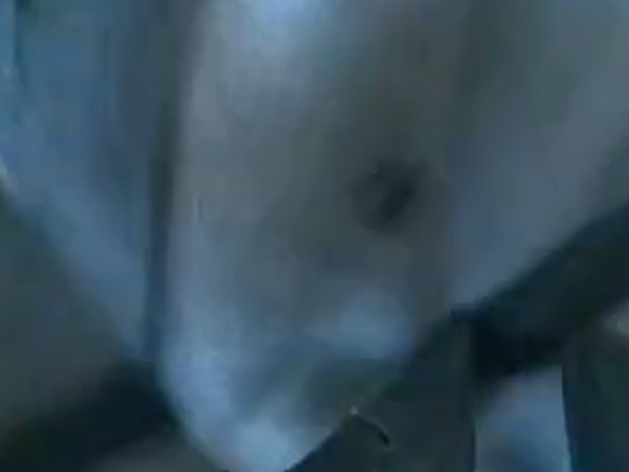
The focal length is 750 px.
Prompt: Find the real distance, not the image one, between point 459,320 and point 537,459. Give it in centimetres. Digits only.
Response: 2.3

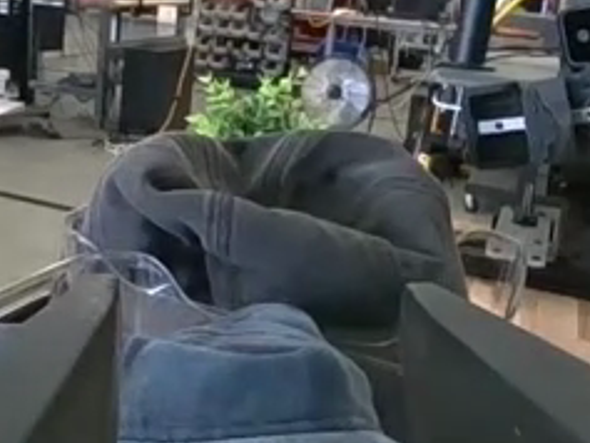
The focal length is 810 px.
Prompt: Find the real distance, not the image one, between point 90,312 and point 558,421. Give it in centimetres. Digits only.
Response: 5.0

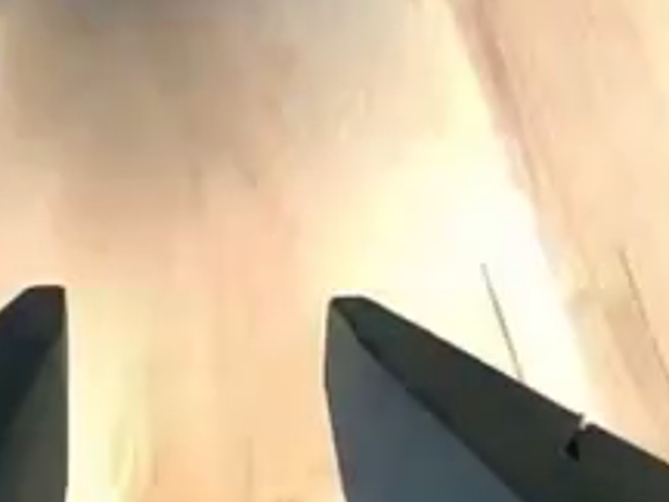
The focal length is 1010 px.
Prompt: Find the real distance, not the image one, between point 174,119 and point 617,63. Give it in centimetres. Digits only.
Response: 8.4

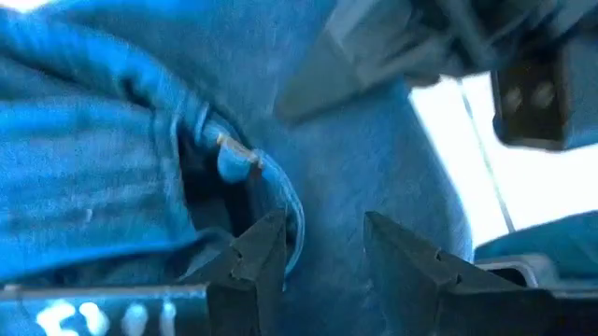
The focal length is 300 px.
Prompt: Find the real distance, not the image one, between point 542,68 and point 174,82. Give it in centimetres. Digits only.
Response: 15.2

